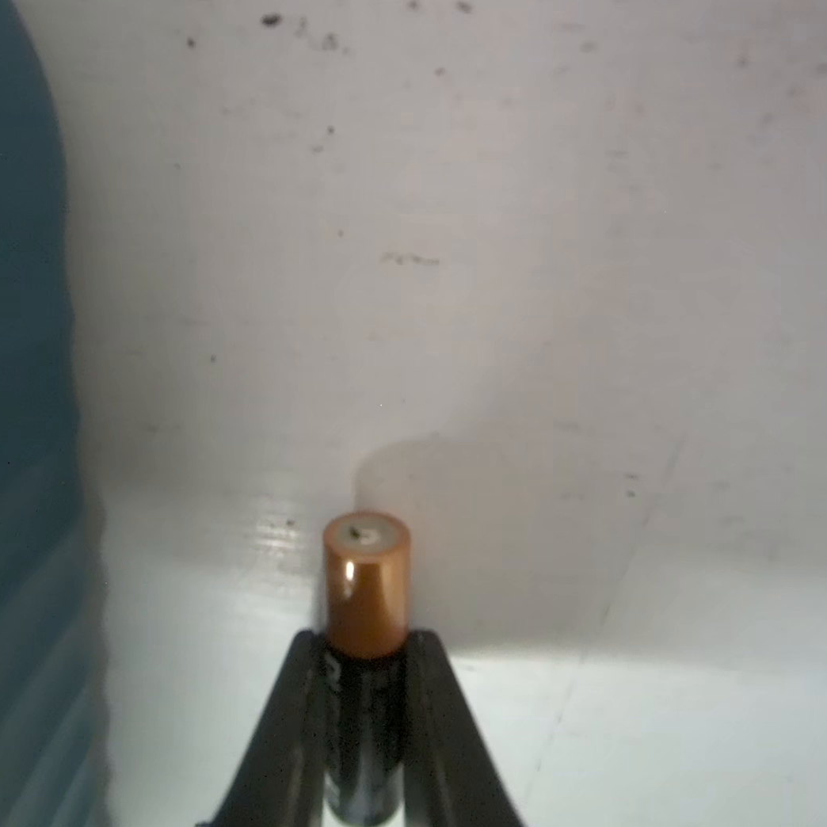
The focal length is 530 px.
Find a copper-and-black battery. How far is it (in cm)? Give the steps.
Position in the image: (367, 584)
Edges: (325, 669), (405, 669)
Size in pixels = 405 - 325 = 80 px
Real size ≈ 1.3 cm
Depth = focal length × real size / size in pixels = 530 × 1.3 / 80 = 8.6 cm
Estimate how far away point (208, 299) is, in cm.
8.3
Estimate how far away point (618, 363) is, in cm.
7.9
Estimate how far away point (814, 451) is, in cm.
8.0
